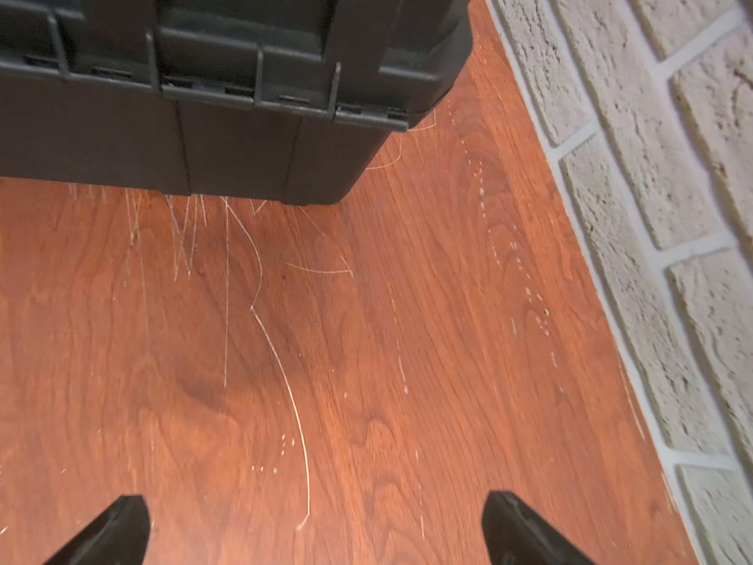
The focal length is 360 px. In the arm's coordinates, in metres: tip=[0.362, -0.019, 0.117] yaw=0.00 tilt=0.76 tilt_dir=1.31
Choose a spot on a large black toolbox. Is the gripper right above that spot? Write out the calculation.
Large black toolbox: pixel (237, 98)
Where the gripper would land: (279, 466)
Error right in the picture ≈ -0.031 m
Error up in the picture ≈ 0.126 m
Picture right, in the arm's axes = (cos(yaw), sin(yaw)) = (cos(0.00), sin(0.00)) = (1.000, 0.000)
Picture up, in the arm's axes = (-sin(yaw), cos(yaw)) = (0.000, 1.000)
Move = error right · picture right + error up · picture up = -0.031 · (1.000, 0.000) + 0.126 · (0.000, 1.000) = (-0.031, 0.126) m
Goal = tip + move = (0.362, -0.019) + (-0.031, 0.126) = (0.331, 0.107) m
Distance to move = √((-0.031)² + 0.126²) = 0.130 m
Lined up (within 0.02 m)? 0.130 ≥ 0.02, so no
